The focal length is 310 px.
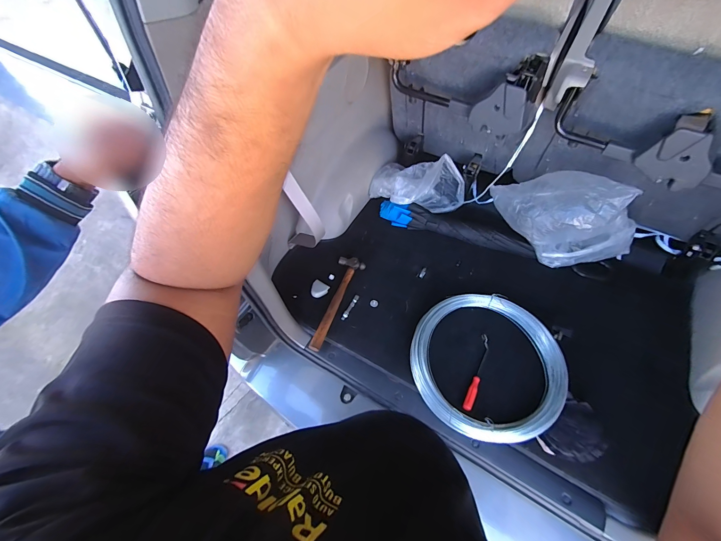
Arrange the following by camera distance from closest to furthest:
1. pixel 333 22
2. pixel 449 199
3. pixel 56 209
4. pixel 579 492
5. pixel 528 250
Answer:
pixel 333 22 < pixel 56 209 < pixel 579 492 < pixel 528 250 < pixel 449 199

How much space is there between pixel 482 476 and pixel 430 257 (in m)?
0.67

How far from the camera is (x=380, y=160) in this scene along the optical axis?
1.25 meters

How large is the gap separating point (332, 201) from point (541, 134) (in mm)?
706

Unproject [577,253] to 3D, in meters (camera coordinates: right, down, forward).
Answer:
(0.684, -0.054, 0.990)

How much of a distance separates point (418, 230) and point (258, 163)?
1.04 m

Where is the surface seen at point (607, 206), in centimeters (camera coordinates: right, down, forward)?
(66.3, -17.3, 84.0)

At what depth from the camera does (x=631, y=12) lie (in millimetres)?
724

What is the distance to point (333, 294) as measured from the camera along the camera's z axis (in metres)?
1.04

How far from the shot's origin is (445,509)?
0.916ft

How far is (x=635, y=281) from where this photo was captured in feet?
3.35

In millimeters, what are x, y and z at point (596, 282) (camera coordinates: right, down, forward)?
(787, 38, 1043)

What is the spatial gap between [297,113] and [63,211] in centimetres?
52.4

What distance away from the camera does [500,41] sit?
0.80 meters

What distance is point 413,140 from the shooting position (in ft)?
4.20

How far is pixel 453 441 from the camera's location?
2.735 ft

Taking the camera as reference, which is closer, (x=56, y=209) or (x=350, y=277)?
(x=56, y=209)

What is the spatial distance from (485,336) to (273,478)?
837mm

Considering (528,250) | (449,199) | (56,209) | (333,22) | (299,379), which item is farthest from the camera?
(299,379)

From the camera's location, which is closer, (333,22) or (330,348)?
(333,22)

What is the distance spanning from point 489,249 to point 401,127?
60.7 centimetres

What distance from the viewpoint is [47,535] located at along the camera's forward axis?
0.14 meters
